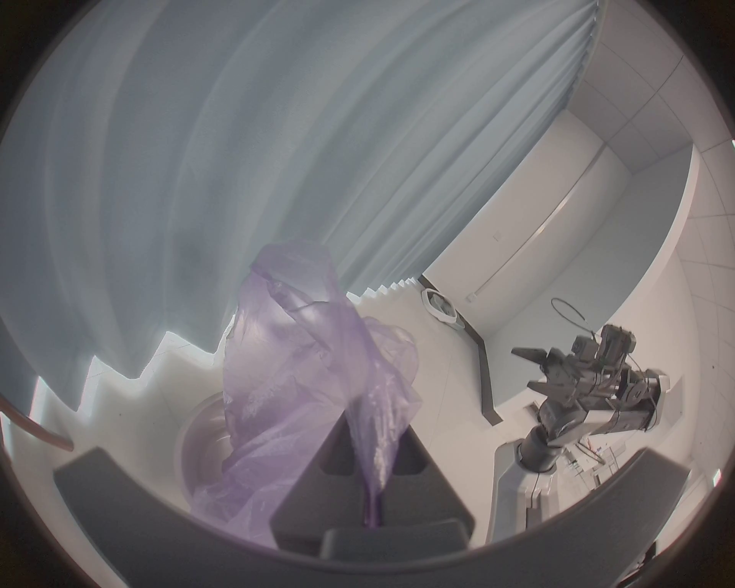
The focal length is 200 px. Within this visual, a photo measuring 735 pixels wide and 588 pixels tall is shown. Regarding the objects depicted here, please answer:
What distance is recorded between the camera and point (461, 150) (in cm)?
54.1

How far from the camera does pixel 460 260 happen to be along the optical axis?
1.88 metres

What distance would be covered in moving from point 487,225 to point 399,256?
1.22 meters

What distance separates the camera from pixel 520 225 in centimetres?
149.9

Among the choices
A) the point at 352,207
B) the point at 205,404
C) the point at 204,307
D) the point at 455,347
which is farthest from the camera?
the point at 455,347

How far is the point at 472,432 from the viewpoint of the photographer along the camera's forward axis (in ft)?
3.04

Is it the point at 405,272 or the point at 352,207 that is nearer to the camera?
the point at 352,207

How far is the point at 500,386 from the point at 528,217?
4.900 feet

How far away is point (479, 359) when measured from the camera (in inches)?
70.04

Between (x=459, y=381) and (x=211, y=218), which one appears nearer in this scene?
(x=211, y=218)

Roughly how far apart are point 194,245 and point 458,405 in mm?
1350

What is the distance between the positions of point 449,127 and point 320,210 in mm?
417

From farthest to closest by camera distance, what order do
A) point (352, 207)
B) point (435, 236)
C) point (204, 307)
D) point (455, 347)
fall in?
1. point (455, 347)
2. point (435, 236)
3. point (352, 207)
4. point (204, 307)

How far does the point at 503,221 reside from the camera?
1.56 meters

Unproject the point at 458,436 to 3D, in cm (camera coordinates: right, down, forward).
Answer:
(47.5, 73.5, 83.6)

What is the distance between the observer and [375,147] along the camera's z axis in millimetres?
345

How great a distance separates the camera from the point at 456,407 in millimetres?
1006

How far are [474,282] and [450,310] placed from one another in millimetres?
389

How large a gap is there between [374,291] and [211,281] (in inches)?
40.84

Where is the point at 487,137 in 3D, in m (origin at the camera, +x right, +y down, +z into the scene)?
(0.473, -0.617, 0.570)

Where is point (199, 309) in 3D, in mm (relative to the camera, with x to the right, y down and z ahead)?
(-360, 31, 346)

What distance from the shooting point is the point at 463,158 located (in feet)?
1.96
